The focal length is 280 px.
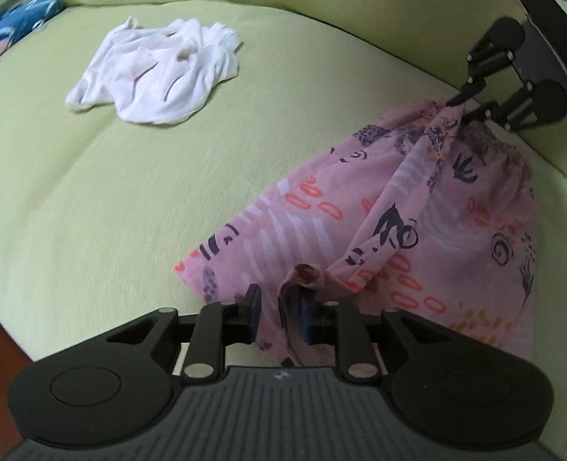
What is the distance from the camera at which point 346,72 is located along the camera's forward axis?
29.3 centimetres

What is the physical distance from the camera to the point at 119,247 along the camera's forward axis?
0.18 metres

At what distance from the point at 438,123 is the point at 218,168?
22.1 cm

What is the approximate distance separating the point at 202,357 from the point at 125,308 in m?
0.13

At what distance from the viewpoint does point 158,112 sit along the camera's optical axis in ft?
0.74

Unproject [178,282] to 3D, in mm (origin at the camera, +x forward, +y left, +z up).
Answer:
(178, 70, -35)

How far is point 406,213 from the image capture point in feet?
0.64

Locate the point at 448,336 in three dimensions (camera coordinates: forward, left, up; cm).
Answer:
(7.0, -5.0, -3.2)

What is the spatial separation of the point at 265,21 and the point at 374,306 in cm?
39.7

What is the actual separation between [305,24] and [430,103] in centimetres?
22.3

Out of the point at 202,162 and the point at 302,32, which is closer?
the point at 202,162

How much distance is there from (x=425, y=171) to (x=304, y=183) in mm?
106

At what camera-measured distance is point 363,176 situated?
0.690ft

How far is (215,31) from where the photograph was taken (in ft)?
0.95

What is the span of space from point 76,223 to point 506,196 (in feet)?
1.35

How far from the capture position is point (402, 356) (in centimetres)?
6.8

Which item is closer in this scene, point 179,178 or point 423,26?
point 179,178

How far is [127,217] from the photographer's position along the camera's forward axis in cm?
19.0

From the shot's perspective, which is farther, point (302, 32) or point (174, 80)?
point (302, 32)

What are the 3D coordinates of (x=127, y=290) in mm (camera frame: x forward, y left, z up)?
(170, 107, -42)

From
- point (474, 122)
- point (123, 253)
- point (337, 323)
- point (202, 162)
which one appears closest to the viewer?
point (337, 323)

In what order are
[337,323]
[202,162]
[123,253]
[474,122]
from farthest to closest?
[474,122] > [202,162] > [123,253] > [337,323]

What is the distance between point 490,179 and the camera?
0.780ft
